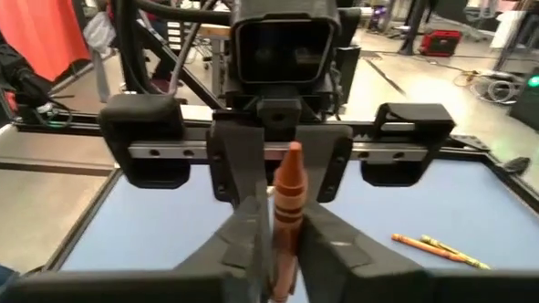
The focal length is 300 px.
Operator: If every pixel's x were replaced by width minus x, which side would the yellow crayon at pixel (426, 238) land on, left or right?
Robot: left
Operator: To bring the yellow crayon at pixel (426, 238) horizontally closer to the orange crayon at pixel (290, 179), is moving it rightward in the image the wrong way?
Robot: yes
